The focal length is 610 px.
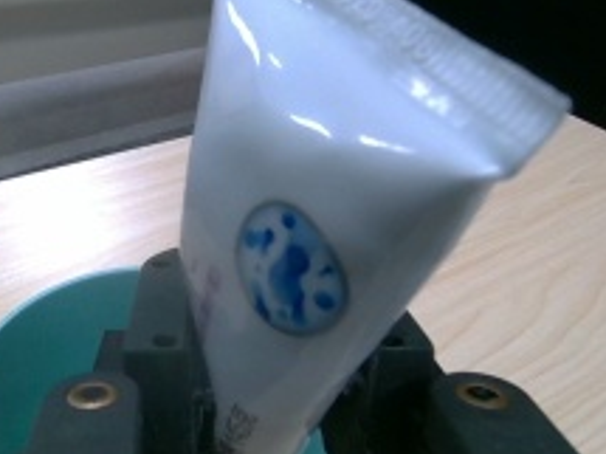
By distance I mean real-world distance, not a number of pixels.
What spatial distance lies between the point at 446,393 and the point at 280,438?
0.87 inches

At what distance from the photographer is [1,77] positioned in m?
1.34

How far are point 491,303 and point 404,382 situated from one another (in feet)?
0.92

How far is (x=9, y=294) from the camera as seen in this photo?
28.1 centimetres

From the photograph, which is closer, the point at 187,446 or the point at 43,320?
the point at 187,446

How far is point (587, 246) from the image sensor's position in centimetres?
41.1

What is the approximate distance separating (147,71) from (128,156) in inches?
70.35

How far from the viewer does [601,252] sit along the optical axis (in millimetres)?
408

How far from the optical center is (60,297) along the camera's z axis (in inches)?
6.15

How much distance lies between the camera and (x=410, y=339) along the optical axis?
0.08 m

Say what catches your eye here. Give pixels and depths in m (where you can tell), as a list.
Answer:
- white tube (303, 229)
- teal cup (21, 373): 0.148 m

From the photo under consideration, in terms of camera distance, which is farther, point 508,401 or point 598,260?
point 598,260

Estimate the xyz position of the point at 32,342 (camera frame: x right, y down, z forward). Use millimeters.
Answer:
(-72, 31, 152)

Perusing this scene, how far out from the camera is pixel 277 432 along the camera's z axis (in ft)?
0.26

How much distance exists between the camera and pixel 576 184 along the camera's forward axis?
18.71 inches

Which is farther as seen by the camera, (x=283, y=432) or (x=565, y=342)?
(x=565, y=342)

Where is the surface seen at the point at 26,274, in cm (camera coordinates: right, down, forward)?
(-14.1, 2.4, 29.4)

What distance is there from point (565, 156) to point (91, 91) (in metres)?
1.69
